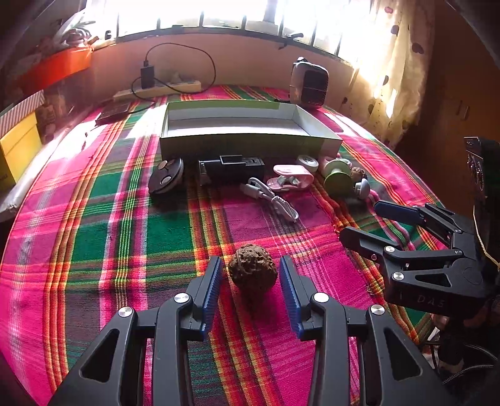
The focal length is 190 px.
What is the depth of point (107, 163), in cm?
19.3
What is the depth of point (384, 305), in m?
0.118
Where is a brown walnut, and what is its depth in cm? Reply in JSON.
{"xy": [252, 273], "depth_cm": 10.5}
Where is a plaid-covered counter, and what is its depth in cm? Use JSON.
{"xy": [109, 218], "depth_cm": 14.1}
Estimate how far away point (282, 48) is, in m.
0.499
